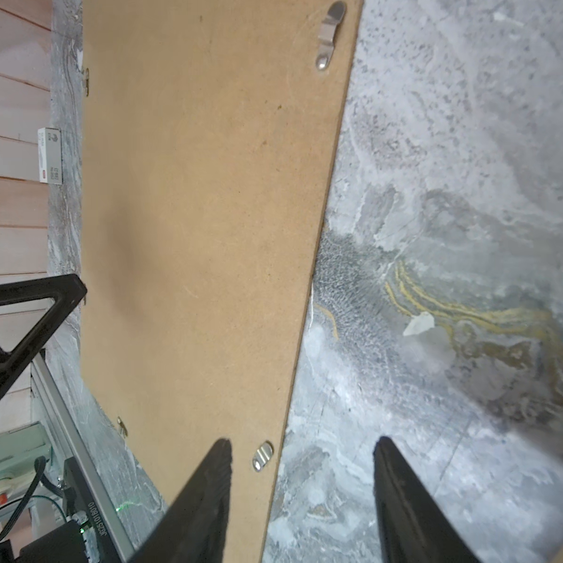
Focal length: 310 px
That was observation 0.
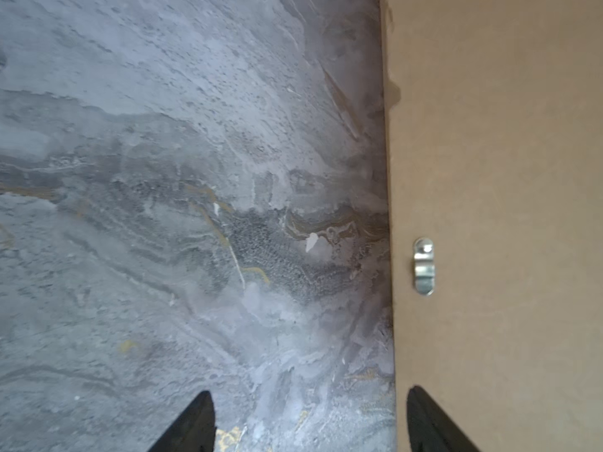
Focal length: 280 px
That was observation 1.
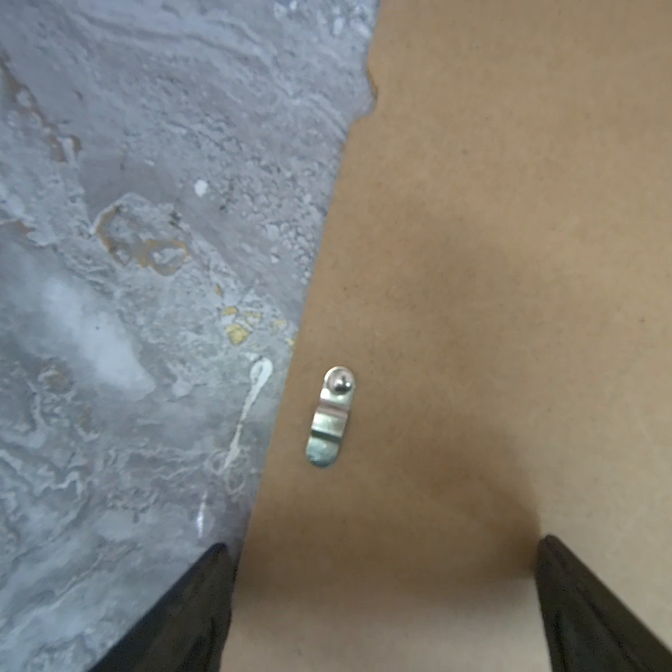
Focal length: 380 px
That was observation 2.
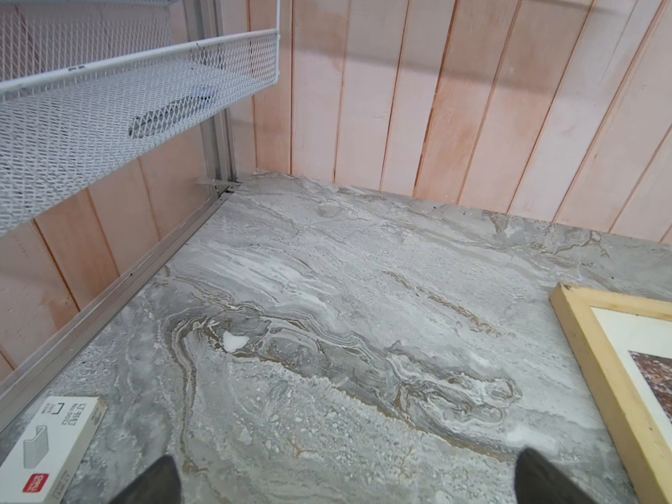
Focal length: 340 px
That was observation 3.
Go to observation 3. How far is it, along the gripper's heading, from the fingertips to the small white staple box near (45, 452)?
66 millimetres ahead.
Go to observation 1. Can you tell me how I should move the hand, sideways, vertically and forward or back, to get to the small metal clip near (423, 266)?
50 millimetres right, 24 millimetres up and 42 millimetres forward to get there.
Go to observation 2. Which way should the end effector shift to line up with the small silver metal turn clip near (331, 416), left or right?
I'd say left.
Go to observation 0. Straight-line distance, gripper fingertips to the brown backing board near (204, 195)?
The gap is 150 millimetres.
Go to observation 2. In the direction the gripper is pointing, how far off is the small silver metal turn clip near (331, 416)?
14 millimetres more.
